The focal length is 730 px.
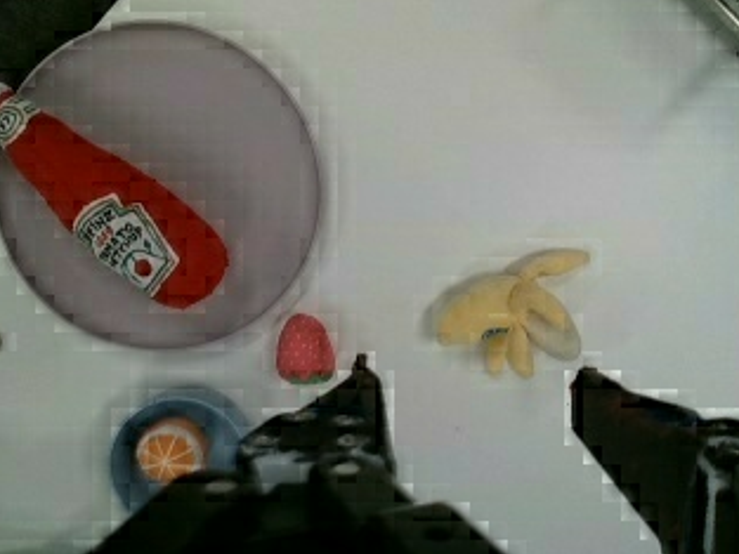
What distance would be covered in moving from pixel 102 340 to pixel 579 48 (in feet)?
1.440

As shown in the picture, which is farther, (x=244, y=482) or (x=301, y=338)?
(x=301, y=338)

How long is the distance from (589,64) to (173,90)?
0.328m

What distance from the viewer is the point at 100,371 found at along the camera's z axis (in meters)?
0.564

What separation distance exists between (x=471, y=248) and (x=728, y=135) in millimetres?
222

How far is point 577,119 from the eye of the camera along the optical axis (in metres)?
0.582

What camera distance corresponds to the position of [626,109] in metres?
0.584

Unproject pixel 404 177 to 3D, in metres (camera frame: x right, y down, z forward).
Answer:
(0.028, -0.078, 0.576)

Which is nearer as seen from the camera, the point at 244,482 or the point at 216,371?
the point at 244,482

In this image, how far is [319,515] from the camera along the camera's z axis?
0.101 metres

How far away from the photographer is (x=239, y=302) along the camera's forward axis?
0.566 m

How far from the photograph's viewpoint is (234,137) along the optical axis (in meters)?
0.572

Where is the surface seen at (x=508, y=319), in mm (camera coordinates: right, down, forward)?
(107, 33, 569)

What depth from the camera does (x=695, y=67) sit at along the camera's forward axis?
1.927 ft

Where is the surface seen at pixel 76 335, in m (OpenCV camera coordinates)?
(-0.229, 0.046, 0.564)

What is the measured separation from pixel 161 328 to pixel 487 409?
26.2 centimetres

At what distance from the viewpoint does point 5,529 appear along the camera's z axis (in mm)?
560

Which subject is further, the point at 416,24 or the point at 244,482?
the point at 416,24

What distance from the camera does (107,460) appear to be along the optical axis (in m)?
0.566

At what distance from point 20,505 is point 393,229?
36.2 centimetres

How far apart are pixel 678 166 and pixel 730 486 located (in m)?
0.516
